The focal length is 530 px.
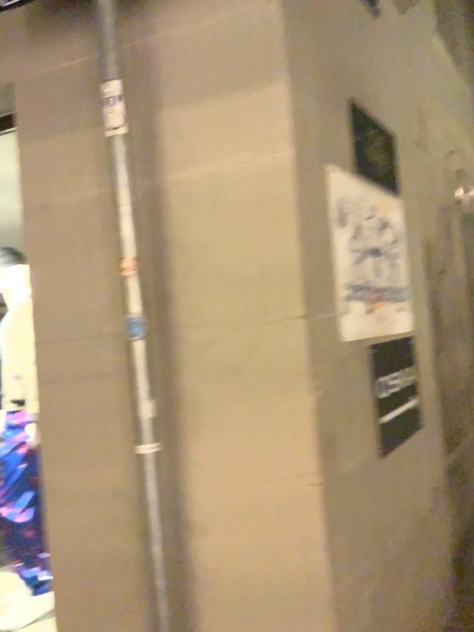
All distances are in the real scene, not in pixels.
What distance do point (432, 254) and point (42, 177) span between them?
1.50m

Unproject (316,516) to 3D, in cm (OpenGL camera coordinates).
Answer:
(23, -58, -149)

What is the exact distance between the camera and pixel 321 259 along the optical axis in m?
1.74

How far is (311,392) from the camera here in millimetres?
1535

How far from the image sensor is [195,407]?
1.58 m

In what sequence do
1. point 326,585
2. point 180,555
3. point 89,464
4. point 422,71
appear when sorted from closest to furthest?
point 326,585
point 180,555
point 89,464
point 422,71

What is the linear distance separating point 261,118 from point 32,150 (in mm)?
785

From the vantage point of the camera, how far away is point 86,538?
1692mm

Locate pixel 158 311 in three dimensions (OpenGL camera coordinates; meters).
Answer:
(-0.24, -0.01, -1.63)

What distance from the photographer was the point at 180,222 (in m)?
1.60

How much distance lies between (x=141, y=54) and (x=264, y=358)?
3.15 ft

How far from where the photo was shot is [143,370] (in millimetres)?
1665

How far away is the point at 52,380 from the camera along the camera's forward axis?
1716 millimetres

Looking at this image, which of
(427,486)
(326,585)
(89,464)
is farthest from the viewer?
(427,486)

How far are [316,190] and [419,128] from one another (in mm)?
757

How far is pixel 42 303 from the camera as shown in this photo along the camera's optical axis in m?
1.70

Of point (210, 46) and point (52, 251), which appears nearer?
point (210, 46)

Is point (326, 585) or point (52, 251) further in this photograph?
point (52, 251)

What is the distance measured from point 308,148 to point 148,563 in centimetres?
141

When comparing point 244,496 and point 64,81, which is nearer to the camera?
point 244,496

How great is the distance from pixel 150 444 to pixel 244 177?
0.87 meters

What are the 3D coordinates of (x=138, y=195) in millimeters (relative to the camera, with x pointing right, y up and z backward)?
(-294, 343, -1594)

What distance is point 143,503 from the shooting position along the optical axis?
1685 millimetres
